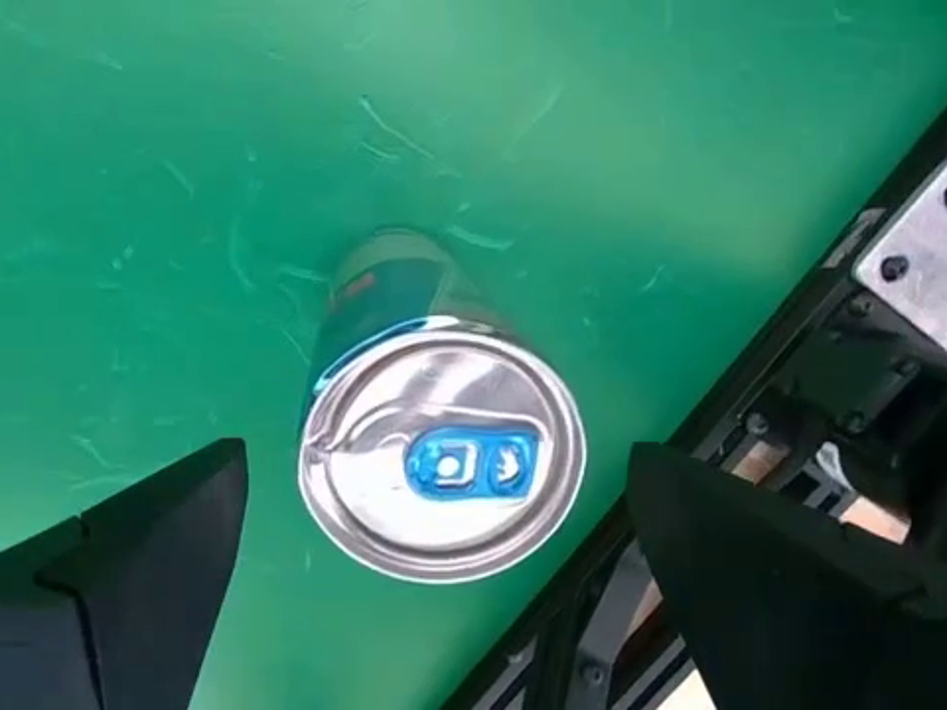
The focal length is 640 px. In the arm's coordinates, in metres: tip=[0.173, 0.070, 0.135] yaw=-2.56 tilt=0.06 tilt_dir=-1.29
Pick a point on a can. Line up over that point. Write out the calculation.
Can: at (442, 430)
Where the gripper would land: (430, 412)
Offset right in the picture ≈ 0.003 m
Offset up in the picture ≈ -0.004 m
Picture right, in the arm's axes = (cos(yaw), sin(yaw)) = (cos(-2.56), sin(-2.56)) = (-0.836, -0.549)
Picture up, in the arm's axes = (-sin(yaw), cos(yaw)) = (0.549, -0.836)
Move = offset right × picture right + offset up × picture up = 0.003 × (-0.836, -0.549) + (-0.004) × (0.549, -0.836) = (-0.005, 0.002) m
Goal = tip + move = (0.173, 0.070) + (-0.005, 0.002) = (0.168, 0.072) m
Length of the move = √((-0.005)² + 0.002²) = 0.005 m
Lined up before moving (within 0.02 m)? 0.005 < 0.02, so yes
